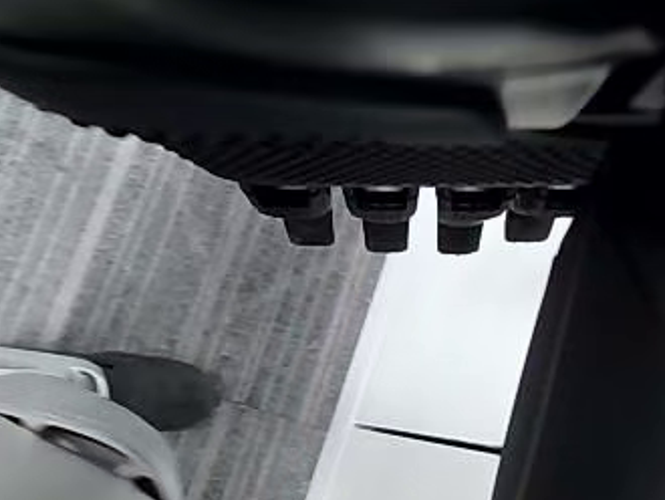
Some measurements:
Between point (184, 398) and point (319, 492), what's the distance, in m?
Straight line: 0.16 meters.
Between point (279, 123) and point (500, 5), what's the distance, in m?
Straight line: 0.02 meters.
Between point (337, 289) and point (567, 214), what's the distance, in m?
Straight line: 0.56 meters.
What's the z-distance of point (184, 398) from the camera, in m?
That's 0.61 meters.
